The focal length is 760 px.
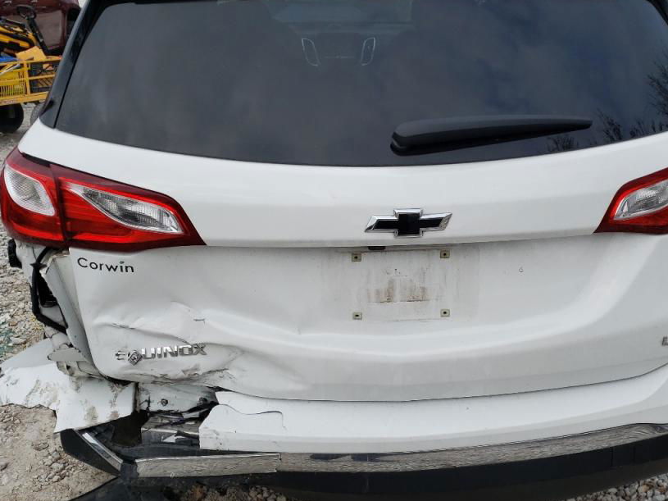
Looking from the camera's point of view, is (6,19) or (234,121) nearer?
(234,121)

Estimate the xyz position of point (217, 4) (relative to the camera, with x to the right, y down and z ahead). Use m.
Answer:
(-0.30, -0.63, 1.96)

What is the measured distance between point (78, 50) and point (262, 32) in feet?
1.81

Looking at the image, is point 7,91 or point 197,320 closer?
point 197,320

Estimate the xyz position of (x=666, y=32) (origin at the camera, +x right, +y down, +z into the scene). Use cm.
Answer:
(93, -61, 205)

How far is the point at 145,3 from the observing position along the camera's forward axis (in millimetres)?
2023

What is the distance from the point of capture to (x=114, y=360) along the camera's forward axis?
76.8 inches

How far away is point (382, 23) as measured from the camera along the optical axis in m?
1.90

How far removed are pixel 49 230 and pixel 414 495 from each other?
1112 mm

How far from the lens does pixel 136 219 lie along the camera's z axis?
1.82 meters

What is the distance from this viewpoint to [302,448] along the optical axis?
184 cm

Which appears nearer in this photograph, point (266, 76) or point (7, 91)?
point (266, 76)

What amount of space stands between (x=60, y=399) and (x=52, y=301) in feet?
0.86

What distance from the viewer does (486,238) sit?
1732 mm

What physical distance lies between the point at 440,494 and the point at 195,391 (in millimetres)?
666

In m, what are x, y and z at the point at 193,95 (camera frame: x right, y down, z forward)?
(-0.34, -0.38, 1.88)

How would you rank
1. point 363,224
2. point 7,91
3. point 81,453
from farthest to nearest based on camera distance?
1. point 7,91
2. point 81,453
3. point 363,224

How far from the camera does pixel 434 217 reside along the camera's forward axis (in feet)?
5.59

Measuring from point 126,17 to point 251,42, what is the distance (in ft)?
1.24

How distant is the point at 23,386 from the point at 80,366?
214 millimetres

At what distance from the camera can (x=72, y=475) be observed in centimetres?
298

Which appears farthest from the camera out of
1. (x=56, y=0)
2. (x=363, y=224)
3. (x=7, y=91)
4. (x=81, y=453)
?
(x=56, y=0)

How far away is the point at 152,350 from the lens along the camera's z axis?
1914 mm
